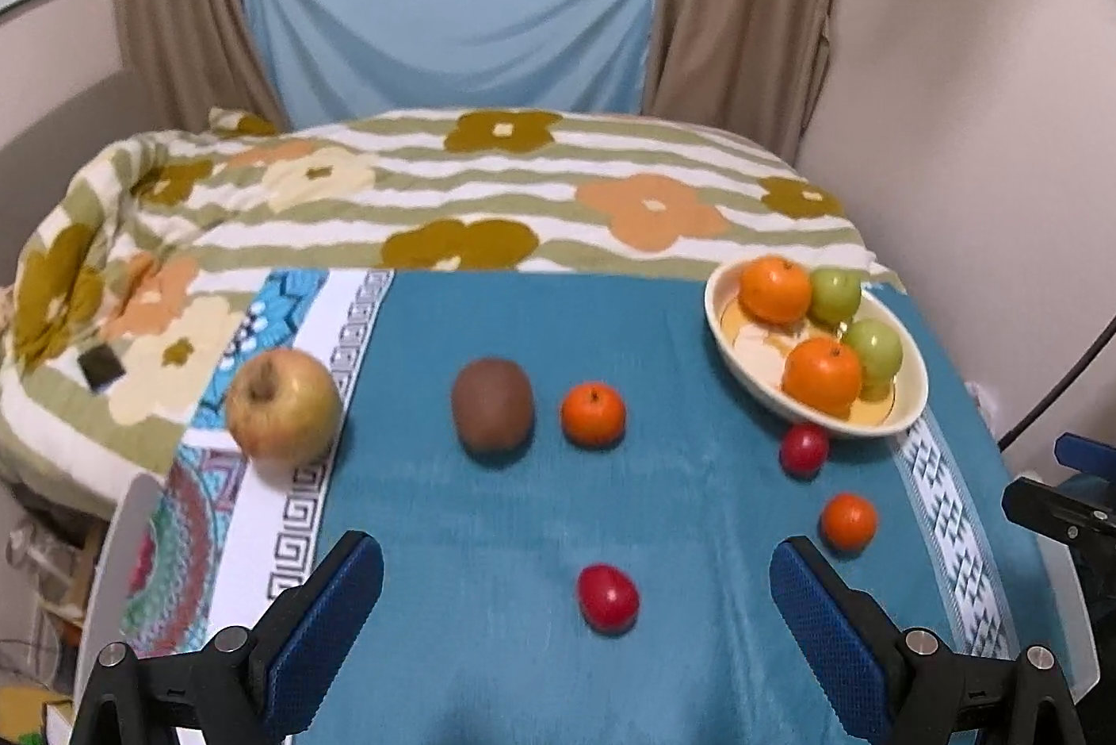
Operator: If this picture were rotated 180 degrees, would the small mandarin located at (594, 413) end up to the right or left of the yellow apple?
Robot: Left.
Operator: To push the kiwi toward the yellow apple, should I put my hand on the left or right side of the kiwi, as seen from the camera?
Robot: Right.
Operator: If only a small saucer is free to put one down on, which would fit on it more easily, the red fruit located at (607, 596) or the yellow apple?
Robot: The red fruit.
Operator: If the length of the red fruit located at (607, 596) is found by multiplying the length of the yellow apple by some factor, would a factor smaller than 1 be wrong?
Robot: No.
